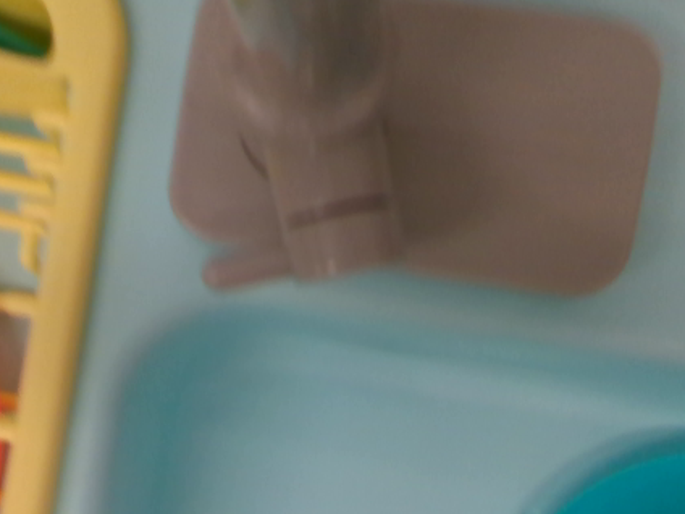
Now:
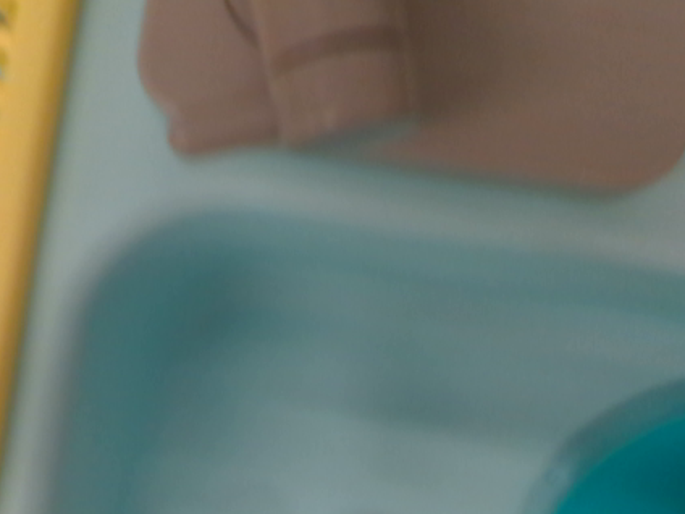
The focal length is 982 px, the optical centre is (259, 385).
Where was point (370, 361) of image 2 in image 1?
[365, 415]
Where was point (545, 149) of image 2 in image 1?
[509, 261]
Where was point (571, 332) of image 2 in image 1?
[541, 388]
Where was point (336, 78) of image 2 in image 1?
[338, 235]
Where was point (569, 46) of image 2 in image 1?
[528, 176]
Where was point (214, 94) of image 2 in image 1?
[233, 219]
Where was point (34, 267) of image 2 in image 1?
[80, 358]
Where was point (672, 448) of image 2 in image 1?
[632, 490]
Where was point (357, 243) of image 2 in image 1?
[353, 326]
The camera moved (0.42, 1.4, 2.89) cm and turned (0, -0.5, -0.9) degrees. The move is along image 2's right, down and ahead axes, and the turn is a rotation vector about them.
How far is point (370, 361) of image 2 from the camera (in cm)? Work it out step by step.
In image 1: (365, 415)
Lens distortion: small
Without the rotation = (365, 415) rotated by (0, 0.5, 0.9) degrees = (373, 417)
Shift in y = 417 - 361 = 56 px
Pixels from centre = 417 - 385 = 32 px
Depth = (focal length * move down - pixels from centre * move ahead) / shift = (982 * 1.4 - 32 * 2.89) / 56 = (1374.8 - 92.48) / 56 = 1282.32 / 56 = 22.9 cm
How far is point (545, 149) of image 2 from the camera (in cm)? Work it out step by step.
In image 1: (509, 261)
Lens distortion: small
Without the rotation = (509, 261) rotated by (0, 0.5, 0.9) degrees = (520, 265)
Shift in y = 265 - 149 = 116 px
Pixels from centre = 265 - 385 = -120 px
Depth = (focal length * move down - pixels from centre * move ahead) / shift = (982 * 1.4 - (-120) * 2.89) / 116 = (1374.8 - (-346.8)) / 116 = 1721.6 / 116 = 14.8 cm
